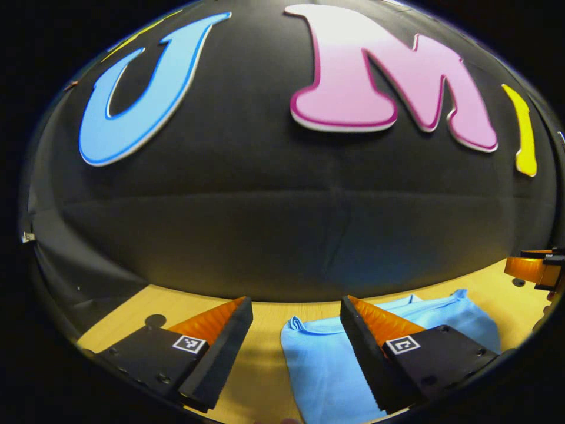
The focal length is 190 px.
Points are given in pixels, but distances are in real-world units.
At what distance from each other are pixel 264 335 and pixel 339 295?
0.156 metres

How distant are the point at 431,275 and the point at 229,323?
1.201 ft

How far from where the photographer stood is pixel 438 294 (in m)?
0.246

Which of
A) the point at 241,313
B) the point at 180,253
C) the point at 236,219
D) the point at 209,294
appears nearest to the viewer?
the point at 241,313

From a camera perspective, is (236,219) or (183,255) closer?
(236,219)

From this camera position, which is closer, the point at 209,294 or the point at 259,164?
the point at 259,164

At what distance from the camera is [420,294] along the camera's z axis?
0.270m

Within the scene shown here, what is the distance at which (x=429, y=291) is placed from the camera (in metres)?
0.264

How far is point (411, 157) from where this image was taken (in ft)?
0.581

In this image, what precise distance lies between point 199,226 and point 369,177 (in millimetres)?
232

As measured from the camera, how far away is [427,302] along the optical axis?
0.229 m

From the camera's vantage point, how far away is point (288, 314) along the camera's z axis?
0.299m

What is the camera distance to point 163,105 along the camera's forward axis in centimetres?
17.5

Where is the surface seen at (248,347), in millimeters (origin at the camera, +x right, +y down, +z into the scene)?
(-59, 241, 220)

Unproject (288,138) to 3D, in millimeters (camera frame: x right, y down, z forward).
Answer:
(5, -90, 188)

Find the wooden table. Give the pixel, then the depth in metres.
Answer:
(269, 318), 0.290 metres

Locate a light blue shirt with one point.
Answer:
(322, 359)

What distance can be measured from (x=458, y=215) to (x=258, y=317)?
0.394 meters

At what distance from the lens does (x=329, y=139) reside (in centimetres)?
18.3
